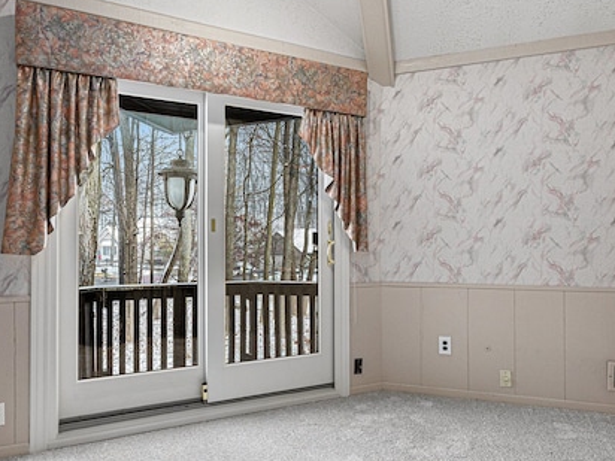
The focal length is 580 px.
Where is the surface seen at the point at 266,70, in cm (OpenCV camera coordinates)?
(-25, -96, 352)

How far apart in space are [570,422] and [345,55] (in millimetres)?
2612

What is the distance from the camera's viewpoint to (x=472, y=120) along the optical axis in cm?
381

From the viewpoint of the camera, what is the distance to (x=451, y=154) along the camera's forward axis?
12.6ft

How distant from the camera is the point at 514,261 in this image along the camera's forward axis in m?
3.72

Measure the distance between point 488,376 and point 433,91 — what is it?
6.22ft

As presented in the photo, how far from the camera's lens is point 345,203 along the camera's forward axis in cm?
377

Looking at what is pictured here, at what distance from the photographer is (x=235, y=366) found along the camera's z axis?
3500 millimetres

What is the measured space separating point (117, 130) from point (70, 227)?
0.60 m

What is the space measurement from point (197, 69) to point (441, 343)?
2.31m

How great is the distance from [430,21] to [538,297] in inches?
73.4

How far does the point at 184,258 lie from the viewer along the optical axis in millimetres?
3381

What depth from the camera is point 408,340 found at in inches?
155

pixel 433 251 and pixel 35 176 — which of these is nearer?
pixel 35 176

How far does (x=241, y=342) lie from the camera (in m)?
3.56

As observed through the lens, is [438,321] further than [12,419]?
Yes

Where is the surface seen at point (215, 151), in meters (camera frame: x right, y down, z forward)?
(-0.55, -0.47, 3.45)

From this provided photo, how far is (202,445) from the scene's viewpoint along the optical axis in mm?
2878

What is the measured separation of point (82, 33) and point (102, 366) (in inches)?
68.4

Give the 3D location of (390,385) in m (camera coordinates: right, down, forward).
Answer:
(0.56, 1.06, 3.95)

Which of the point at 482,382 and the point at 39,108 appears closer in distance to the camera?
the point at 39,108
